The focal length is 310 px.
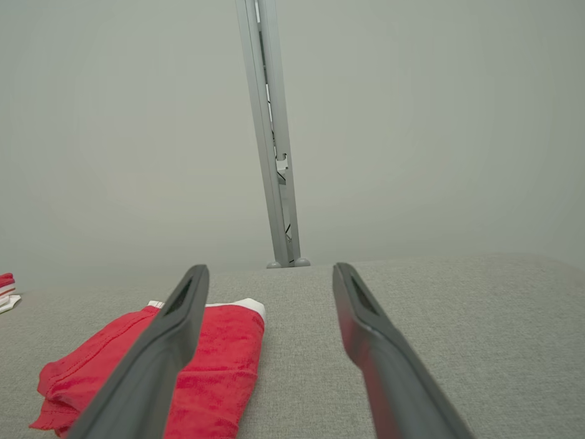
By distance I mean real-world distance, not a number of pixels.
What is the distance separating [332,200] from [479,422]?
537 millimetres

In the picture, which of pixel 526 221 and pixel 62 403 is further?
pixel 526 221

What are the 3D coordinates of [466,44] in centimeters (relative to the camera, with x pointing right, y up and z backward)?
(32.5, 32.8, -59.9)

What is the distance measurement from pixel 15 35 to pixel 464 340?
37.79 inches

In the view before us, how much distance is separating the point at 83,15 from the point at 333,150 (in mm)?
593

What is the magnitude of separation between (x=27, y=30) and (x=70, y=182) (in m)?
0.338

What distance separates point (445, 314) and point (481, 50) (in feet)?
1.753

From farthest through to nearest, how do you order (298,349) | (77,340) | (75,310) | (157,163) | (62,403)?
(157,163) > (75,310) > (77,340) > (298,349) > (62,403)

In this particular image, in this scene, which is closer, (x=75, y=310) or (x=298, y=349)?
(x=298, y=349)

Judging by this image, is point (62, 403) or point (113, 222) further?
point (113, 222)

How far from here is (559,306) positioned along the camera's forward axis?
1.077ft

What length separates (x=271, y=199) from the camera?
719 millimetres

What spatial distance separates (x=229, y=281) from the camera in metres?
0.449

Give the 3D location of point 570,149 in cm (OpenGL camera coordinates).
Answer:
(55.8, 14.1, -65.2)

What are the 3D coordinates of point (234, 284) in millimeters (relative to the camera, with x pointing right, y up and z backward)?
(-83, -93, -437)

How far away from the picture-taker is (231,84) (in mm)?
633

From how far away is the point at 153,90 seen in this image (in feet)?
2.094

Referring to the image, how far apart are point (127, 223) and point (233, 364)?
2.069 ft

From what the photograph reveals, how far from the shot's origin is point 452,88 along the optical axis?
62.6 cm

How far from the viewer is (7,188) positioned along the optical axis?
0.718 m

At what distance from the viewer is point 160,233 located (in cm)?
75.0

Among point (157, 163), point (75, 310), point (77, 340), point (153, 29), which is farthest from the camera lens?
point (157, 163)

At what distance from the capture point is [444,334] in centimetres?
29.8
